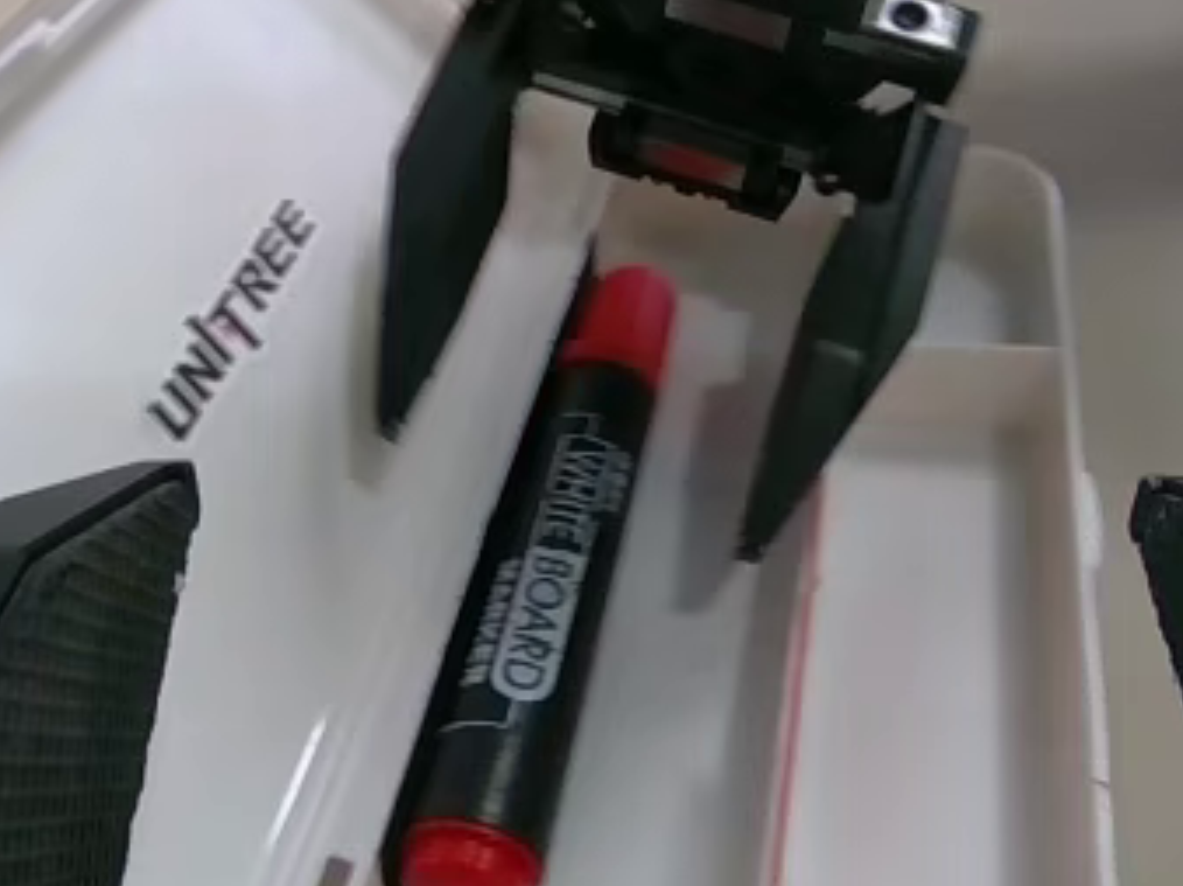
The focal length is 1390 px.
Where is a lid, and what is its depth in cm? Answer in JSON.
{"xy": [113, 334], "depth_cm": 19.3}
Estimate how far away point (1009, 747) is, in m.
0.20
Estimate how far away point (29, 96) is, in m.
0.20
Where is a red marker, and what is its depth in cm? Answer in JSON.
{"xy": [474, 859], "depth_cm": 18.1}
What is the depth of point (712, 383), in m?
0.26
